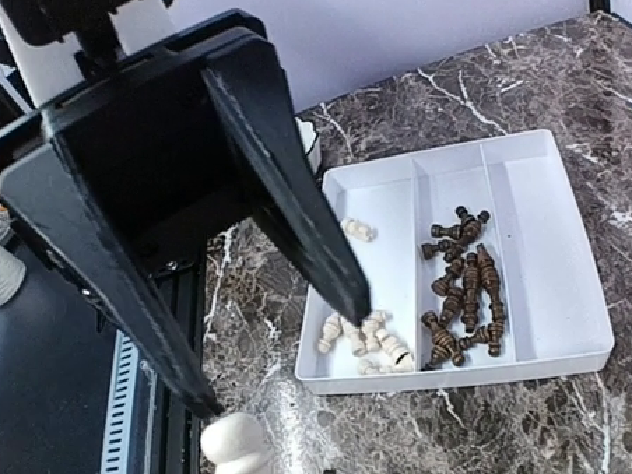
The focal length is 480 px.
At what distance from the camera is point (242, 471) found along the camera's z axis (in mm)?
74

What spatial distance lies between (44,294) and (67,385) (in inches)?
8.67

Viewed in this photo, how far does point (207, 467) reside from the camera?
1.319ft

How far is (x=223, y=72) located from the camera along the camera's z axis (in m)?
0.122

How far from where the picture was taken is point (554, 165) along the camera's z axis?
0.462 metres

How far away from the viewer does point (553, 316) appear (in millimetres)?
379

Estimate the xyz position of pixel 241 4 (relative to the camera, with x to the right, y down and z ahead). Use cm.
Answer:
(-10.7, -34.9, 65.7)

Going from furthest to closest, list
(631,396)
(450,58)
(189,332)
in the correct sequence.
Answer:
(450,58) → (189,332) → (631,396)

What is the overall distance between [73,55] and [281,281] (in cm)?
41.1

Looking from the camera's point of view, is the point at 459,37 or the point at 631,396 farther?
the point at 459,37

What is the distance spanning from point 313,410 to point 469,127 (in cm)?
38.9

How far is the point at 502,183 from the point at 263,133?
437 mm

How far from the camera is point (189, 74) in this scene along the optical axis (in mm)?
127

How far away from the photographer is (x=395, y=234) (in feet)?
1.662

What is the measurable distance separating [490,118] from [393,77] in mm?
197

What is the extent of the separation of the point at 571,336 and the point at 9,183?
1.319 feet

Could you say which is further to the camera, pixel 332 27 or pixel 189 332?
pixel 332 27

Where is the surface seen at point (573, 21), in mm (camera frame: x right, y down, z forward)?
(423, -350, 653)

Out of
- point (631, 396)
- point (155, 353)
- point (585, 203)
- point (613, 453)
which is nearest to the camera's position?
point (155, 353)

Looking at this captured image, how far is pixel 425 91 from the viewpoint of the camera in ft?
2.169

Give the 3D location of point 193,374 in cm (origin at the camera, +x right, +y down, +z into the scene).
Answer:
(-2.6, 2.9, 9.6)

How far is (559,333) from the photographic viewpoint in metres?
0.367

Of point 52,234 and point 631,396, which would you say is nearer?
point 52,234
